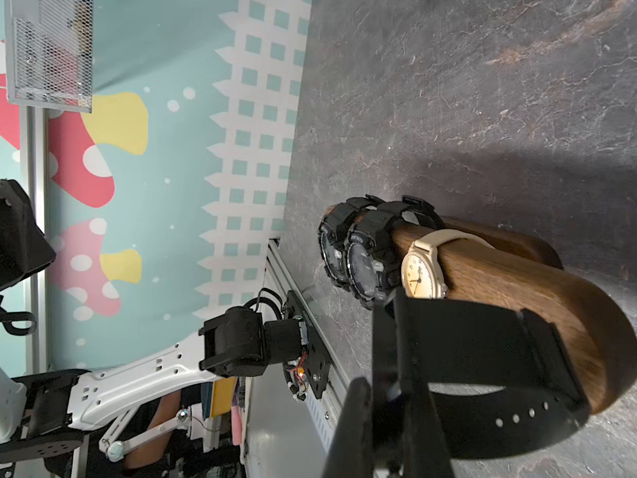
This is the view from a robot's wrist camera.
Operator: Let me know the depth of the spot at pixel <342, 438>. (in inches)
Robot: Its depth is about 3.1 inches.
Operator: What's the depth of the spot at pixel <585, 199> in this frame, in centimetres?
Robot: About 18.3 centimetres from the camera.
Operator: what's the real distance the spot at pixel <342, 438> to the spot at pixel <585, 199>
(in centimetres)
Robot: About 19.7 centimetres.
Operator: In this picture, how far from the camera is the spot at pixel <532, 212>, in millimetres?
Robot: It's roughly 216 millimetres from the lens.
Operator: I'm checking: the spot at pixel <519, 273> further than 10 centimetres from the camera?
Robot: yes
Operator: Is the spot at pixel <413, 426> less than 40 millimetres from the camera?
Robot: no
